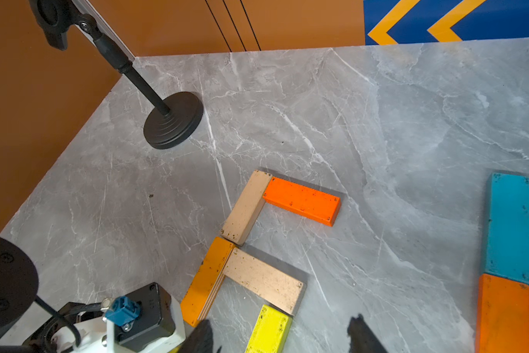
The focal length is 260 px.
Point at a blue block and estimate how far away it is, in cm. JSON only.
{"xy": [508, 254], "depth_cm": 20.8}
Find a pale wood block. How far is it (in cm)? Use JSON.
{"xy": [242, 217], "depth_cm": 30.7}
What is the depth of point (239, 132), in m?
0.40
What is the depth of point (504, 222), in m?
0.22
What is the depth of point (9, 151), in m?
0.50
